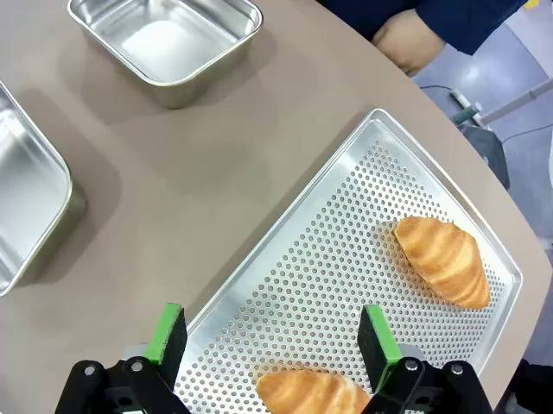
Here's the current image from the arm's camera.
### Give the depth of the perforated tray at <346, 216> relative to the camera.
28.7 centimetres

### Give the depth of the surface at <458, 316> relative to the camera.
29.9 centimetres

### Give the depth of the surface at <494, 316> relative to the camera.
31.2 centimetres

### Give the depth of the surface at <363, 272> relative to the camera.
28.3 centimetres

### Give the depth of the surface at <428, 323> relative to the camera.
28.9 centimetres

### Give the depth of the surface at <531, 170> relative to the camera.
156.2 centimetres

